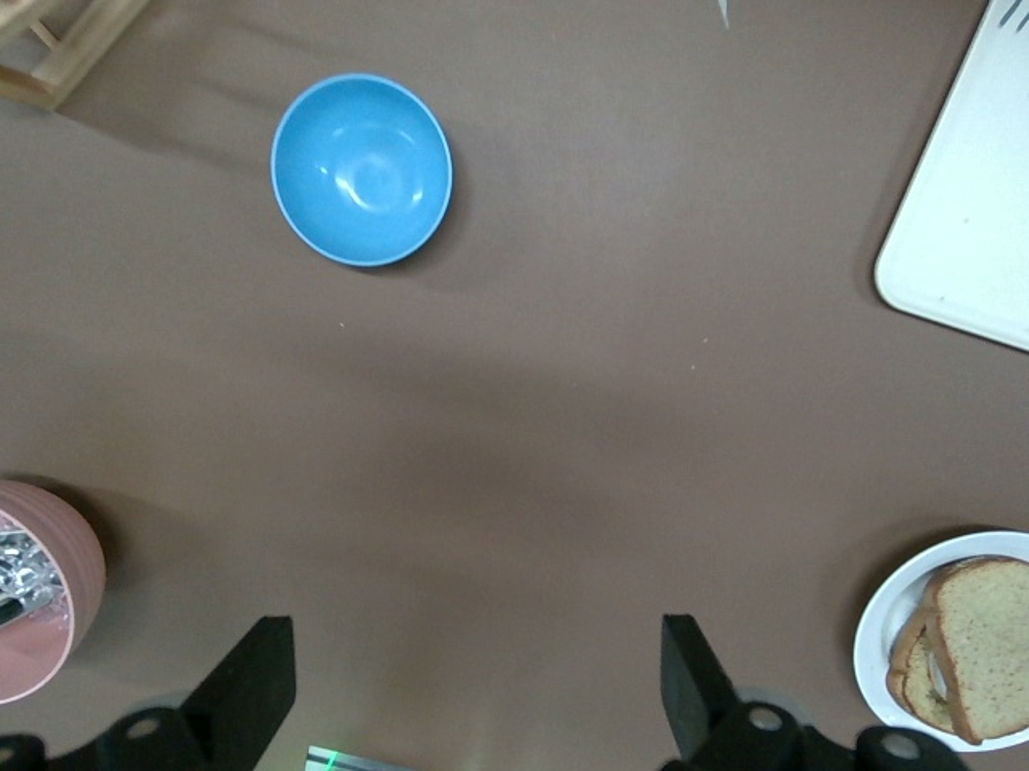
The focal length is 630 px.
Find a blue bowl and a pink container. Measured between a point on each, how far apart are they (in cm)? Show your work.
Blue bowl: pixel (362, 167), depth ≈ 48.8 cm
Pink container: pixel (37, 643), depth ≈ 56.1 cm
Offset in the image plane ≈ 51.2 cm
Depth offset = 56.1 - 48.8 = 7.3 cm
Total distance = √(offset in the image plane² + depth offset²) = √(51.2² + 7.3²) = 51.7 cm
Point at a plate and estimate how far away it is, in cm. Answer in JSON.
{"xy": [891, 606], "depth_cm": 55.8}
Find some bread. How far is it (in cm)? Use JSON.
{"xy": [976, 603], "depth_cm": 52.4}
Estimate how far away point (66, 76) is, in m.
0.480
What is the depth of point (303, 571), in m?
0.585
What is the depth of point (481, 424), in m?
0.546
